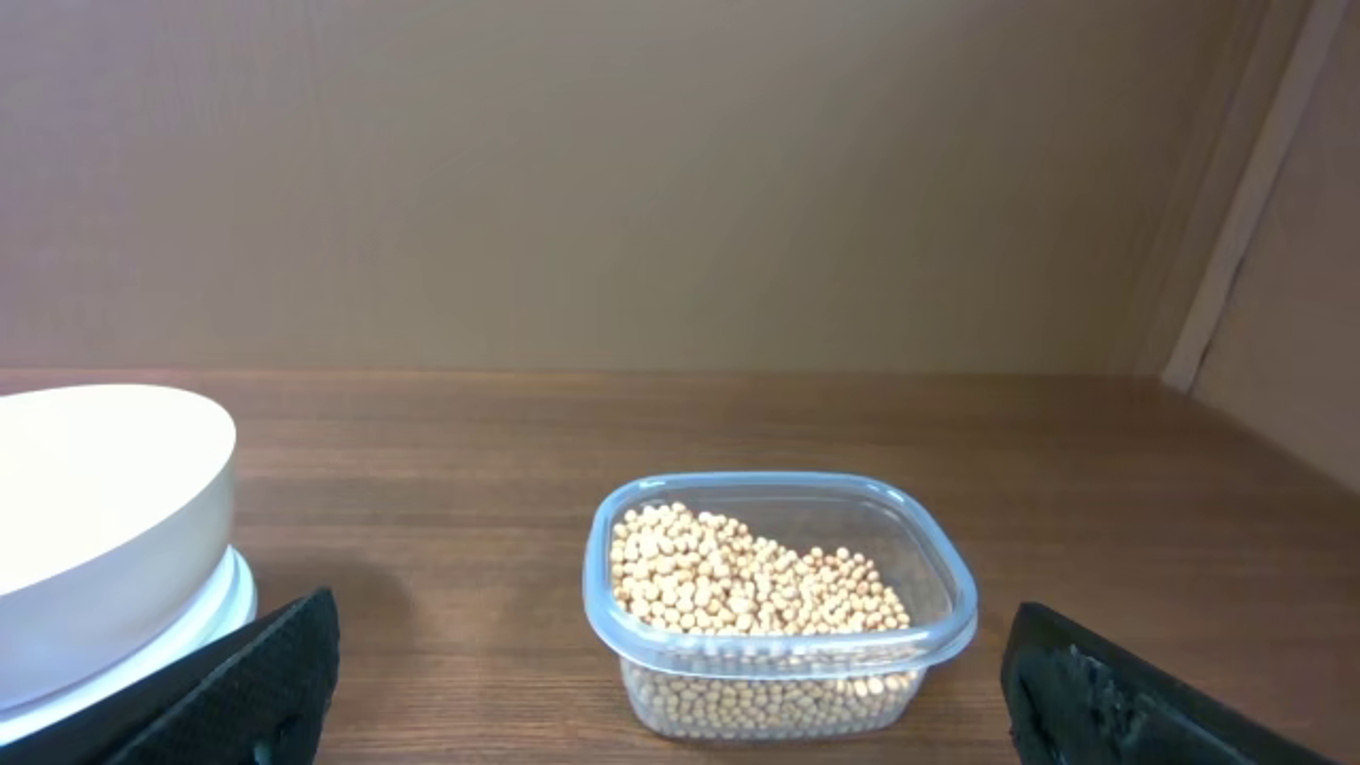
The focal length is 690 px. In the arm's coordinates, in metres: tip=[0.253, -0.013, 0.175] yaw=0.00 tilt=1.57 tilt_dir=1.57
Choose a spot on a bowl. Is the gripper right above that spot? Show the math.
Bowl: pixel (115, 449)
Going straight down, the gripper lands: below the picture
Offset right in the picture ~ -0.273 m
Offset up in the picture ~ 0.221 m
Picture right, in the arm's axes = (cos(yaw), sin(yaw)) = (cos(0.00), sin(0.00)) = (1.000, 0.000)
Picture up, in the arm's axes = (-sin(yaw), cos(yaw)) = (0.000, 1.000)
Move = offset right * picture right + offset up * picture up = -0.273 * (1.000, 0.000) + 0.221 * (0.000, 1.000) = (-0.273, 0.221) m
New position = tip + move = (0.253, -0.013) + (-0.273, 0.221) = (-0.020, 0.208) m
Length of the move = sqrt((-0.273)**2 + 0.221**2) = 0.351 m
Lined up (within 0.02 m)? 0.351 >= 0.02, so no
